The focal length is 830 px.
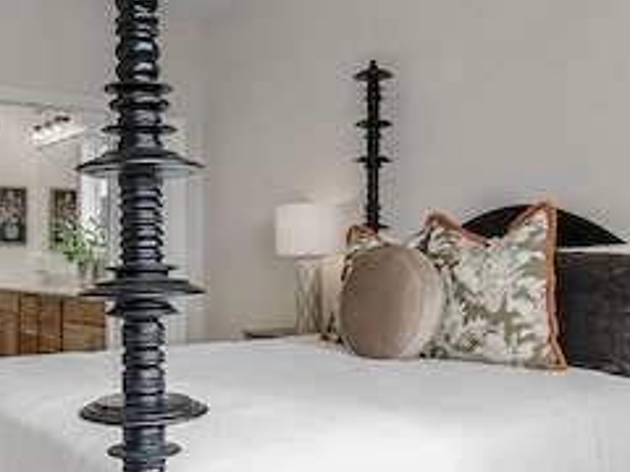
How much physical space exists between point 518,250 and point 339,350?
0.72m

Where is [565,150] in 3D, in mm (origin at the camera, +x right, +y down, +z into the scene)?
(927, -324, 3290)

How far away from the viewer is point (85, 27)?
4.66 meters

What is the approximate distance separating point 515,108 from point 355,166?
93 centimetres

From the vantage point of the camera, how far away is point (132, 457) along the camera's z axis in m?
1.19

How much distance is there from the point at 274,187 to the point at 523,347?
2334mm

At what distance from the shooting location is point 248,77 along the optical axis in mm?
4840

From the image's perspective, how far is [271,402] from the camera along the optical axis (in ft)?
6.27

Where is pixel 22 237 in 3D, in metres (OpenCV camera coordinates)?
(-2.52, 0.01, 6.89)

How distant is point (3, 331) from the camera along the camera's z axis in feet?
20.6

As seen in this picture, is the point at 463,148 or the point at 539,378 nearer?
the point at 539,378

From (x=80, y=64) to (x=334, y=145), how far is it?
1.58 m

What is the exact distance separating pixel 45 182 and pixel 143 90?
20.3 ft

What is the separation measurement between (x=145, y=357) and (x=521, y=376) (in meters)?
1.42

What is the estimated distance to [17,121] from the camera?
6819mm

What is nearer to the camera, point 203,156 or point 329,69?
point 329,69

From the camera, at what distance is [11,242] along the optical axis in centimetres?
683

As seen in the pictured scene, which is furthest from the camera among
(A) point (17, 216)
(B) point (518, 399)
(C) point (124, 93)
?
(A) point (17, 216)

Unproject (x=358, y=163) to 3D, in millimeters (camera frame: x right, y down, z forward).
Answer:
(193, -351, 4096)

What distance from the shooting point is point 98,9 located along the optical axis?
4.73 meters

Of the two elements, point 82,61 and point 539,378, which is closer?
point 539,378

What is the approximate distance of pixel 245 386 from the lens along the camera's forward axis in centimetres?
214

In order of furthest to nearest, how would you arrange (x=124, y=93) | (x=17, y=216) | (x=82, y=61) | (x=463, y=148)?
(x=17, y=216) → (x=82, y=61) → (x=463, y=148) → (x=124, y=93)
